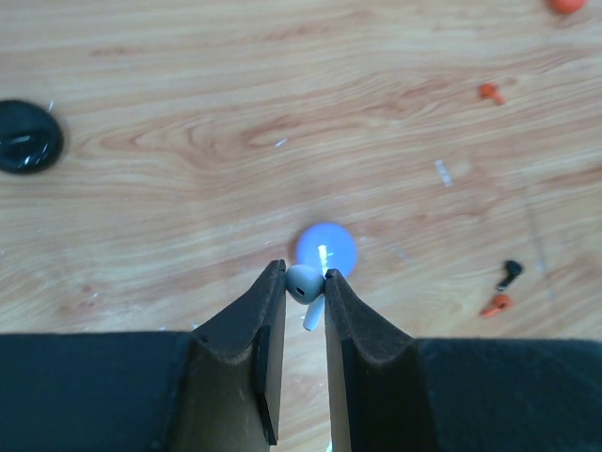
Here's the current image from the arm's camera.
Report the depth value at point (233, 368). Use cm.
Approx. 4.3 cm.
Report the depth value at point (397, 318). Use cm.
Approx. 32.0 cm.
Report the depth value at point (222, 267). Use cm.
Approx. 28.0 cm.
Report the depth value at point (190, 153). Use cm.
Approx. 27.9 cm.
